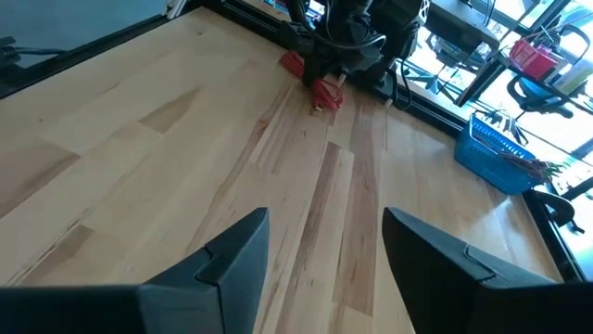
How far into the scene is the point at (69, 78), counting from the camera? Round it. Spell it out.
Thirty-three centimetres.

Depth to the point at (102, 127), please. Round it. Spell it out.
Thirty centimetres.

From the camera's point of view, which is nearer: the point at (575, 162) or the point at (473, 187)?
The point at (473, 187).

